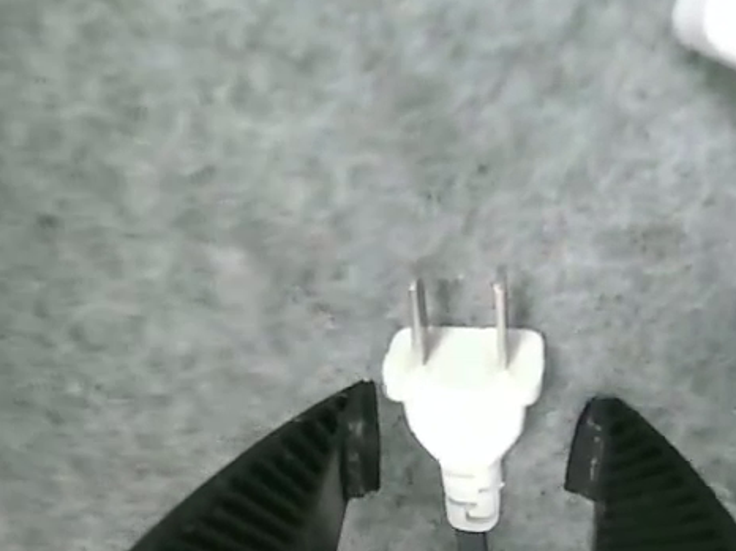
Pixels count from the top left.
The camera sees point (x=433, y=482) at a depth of 13.2 centimeters.
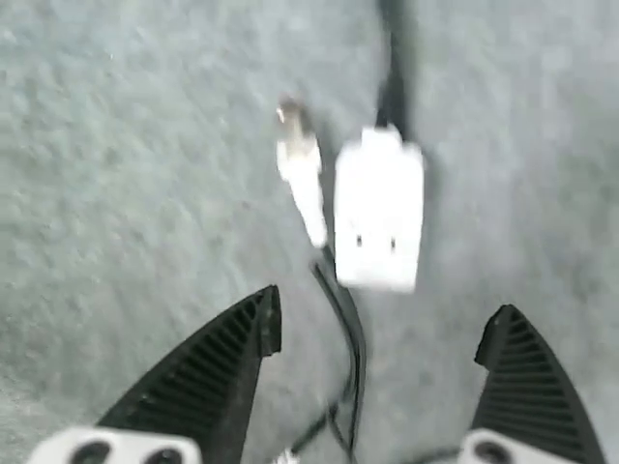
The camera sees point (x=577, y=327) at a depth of 19.5 centimeters.
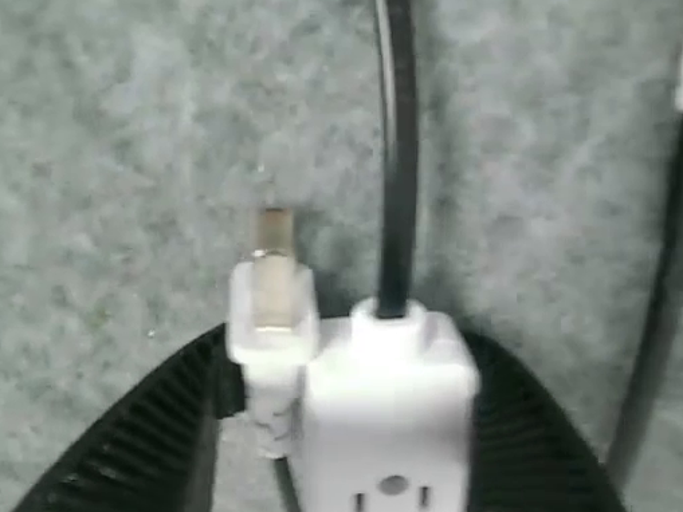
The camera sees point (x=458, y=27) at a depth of 9.1 centimeters.
